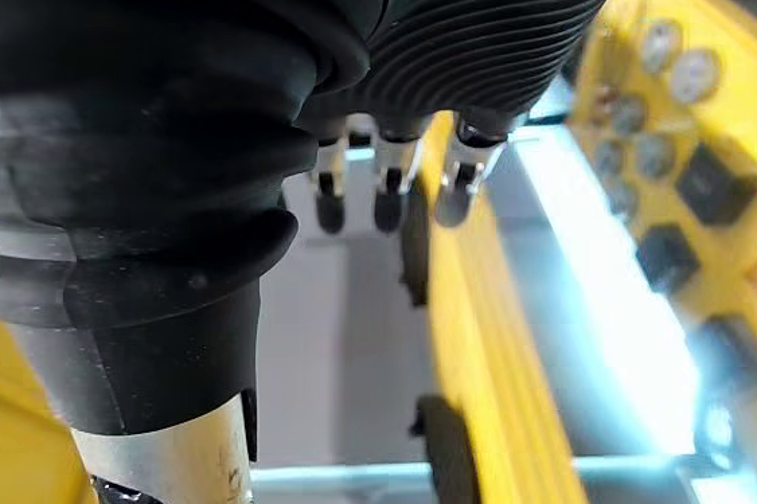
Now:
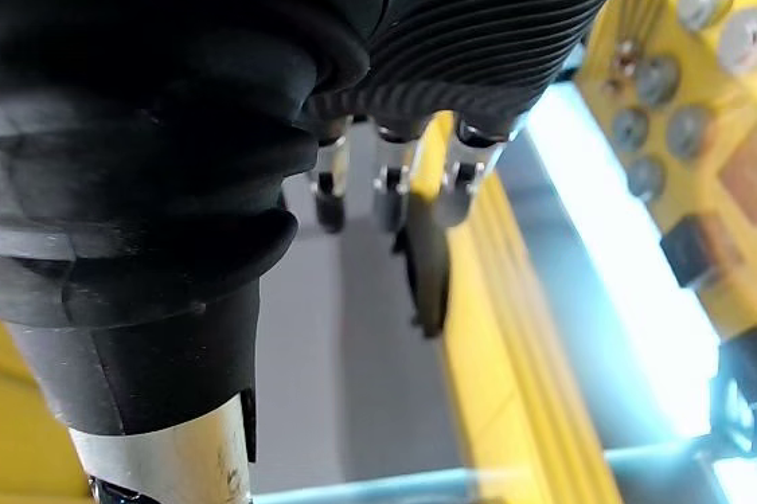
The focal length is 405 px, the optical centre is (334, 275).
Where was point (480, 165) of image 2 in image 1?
on the gripper
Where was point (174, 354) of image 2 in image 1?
on the gripper
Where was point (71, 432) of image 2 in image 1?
on the gripper
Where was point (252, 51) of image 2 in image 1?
on the gripper
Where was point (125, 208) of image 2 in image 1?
on the gripper
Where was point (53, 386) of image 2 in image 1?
on the gripper
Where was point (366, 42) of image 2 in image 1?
on the gripper
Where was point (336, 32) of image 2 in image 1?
on the gripper
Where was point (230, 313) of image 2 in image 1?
on the gripper
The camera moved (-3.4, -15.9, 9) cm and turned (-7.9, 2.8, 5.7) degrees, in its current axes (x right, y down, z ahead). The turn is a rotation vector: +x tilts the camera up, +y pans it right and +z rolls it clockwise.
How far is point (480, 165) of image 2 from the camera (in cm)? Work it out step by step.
Match in image 1: it moves with the camera, so can't triangulate
Estimated depth ≈ 15.6 cm
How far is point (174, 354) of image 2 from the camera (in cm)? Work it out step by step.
Match in image 1: it moves with the camera, so can't triangulate
Estimated depth ≈ 7.3 cm
